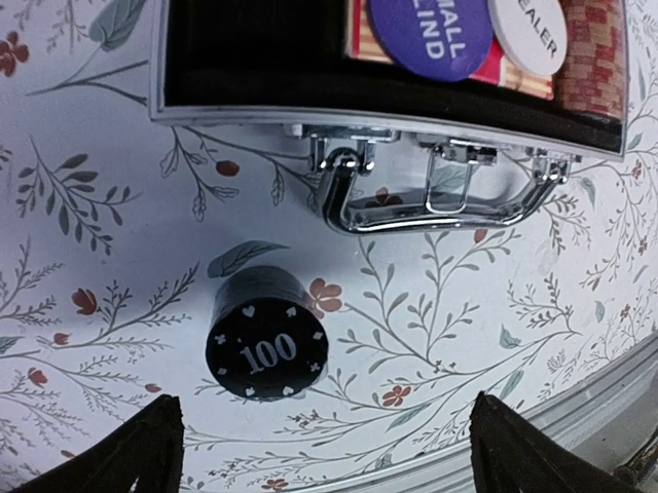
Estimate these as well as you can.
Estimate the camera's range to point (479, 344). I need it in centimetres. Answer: 17.9
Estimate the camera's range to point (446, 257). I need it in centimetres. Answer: 15.5
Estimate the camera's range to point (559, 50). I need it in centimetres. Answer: 10.6
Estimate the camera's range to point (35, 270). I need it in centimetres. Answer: 10.8
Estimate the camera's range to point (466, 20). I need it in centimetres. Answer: 9.4
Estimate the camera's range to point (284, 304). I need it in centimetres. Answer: 10.0
